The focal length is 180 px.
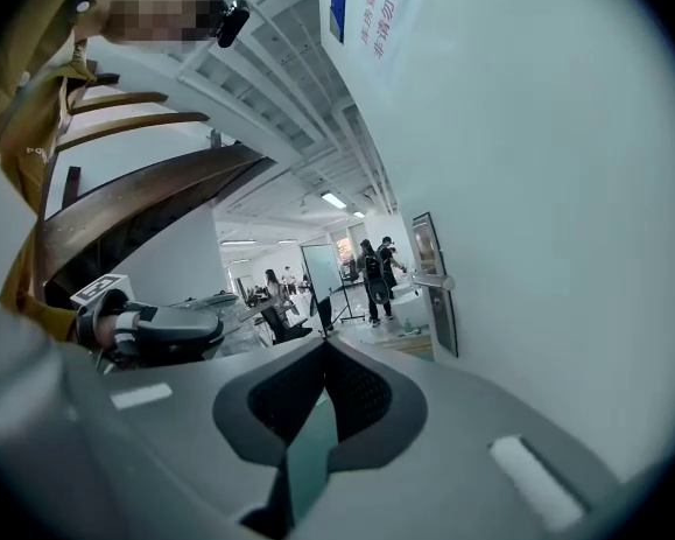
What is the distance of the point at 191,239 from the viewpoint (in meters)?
1.874

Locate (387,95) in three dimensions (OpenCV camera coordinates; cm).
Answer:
(11.6, -37.7, 27.3)

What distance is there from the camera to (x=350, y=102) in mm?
1005

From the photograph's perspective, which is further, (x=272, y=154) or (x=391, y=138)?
(x=272, y=154)

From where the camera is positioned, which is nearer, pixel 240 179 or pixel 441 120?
pixel 441 120

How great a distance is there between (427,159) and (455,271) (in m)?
0.215

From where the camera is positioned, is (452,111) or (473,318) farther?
(473,318)

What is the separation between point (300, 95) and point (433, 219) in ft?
4.289

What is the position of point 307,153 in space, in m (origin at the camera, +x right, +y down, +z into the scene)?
(-0.339, -1.331, 1.746)

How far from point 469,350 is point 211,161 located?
1.560 metres

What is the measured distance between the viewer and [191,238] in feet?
6.154

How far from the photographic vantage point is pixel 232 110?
2.780 ft

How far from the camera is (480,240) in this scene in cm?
22.0

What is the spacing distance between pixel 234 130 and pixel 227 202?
138.0 cm

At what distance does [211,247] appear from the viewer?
215.6 cm

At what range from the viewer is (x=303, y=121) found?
1177 mm

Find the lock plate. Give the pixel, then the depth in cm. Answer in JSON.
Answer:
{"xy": [441, 307], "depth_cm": 37.0}

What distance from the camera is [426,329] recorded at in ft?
8.299
